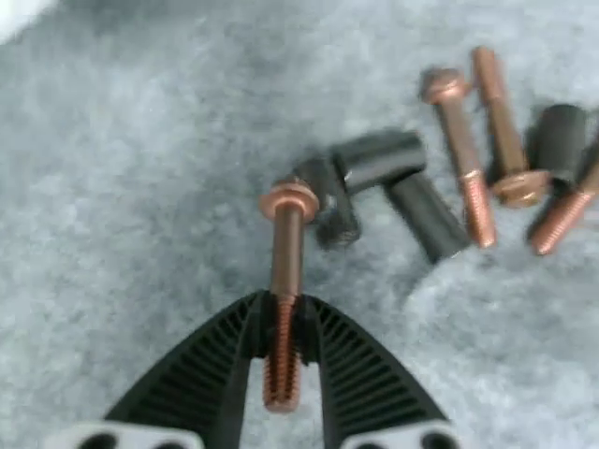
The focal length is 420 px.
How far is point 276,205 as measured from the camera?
148 mm

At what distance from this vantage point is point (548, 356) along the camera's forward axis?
0.509ft

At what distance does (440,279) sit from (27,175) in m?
0.166

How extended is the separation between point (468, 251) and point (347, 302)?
0.169ft

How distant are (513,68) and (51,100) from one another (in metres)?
0.197

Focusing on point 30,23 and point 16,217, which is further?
point 30,23

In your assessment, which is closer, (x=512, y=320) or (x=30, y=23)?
(x=512, y=320)

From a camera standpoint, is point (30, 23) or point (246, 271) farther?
point (30, 23)

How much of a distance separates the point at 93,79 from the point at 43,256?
0.251 feet

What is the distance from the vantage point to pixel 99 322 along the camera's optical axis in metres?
0.153

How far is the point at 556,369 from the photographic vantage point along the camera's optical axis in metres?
0.154

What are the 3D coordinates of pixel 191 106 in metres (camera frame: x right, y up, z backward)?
(-0.050, 0.050, -0.177)

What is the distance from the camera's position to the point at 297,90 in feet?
0.590

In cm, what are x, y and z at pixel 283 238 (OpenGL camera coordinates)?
(-0.9, -0.4, -13.3)

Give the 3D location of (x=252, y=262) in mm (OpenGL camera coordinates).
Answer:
(-22, -14, -161)

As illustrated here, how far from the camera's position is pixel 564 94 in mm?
183

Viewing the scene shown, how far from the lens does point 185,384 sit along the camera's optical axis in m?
0.088

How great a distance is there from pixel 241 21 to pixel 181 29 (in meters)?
0.026

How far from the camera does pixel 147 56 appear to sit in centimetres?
18.2

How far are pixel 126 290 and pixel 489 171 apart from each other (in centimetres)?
14.9

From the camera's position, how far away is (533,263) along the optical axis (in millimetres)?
164
